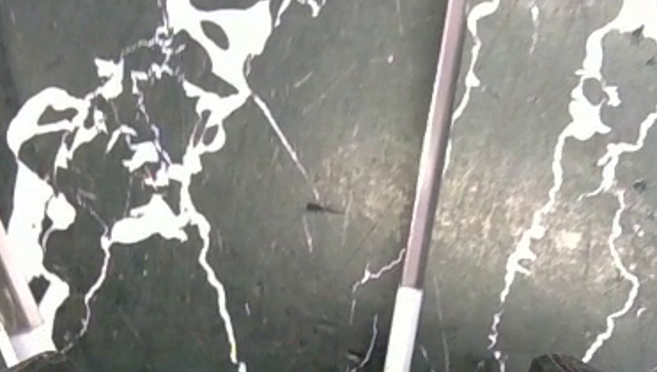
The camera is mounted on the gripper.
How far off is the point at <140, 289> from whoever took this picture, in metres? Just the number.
0.191
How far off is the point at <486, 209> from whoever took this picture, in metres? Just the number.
0.187
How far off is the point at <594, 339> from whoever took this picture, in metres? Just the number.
0.180
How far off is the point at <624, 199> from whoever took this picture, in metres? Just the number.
0.184
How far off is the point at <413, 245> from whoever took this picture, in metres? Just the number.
0.187
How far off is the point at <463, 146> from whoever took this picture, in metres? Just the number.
0.190
